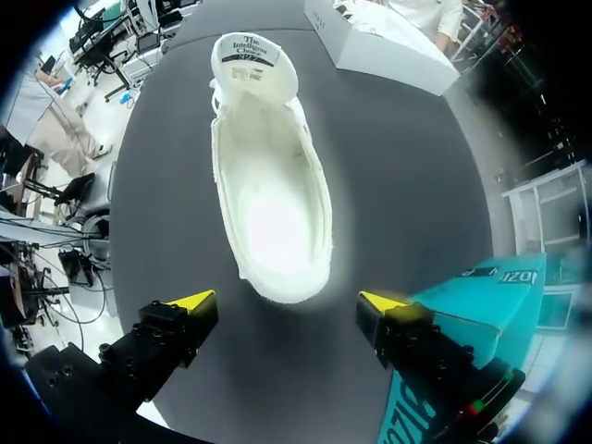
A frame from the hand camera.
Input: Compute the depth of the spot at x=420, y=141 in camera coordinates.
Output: Close to 10.1 inches.
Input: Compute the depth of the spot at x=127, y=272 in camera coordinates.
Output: Close to 7.7 inches.
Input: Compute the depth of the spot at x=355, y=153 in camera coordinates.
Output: Close to 9.5 inches.
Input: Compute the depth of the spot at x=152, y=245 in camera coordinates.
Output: Close to 8.0 inches.
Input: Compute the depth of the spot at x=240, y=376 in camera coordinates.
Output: Close to 7.4 inches.
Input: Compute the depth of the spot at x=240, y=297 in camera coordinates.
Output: Close to 8.0 inches.
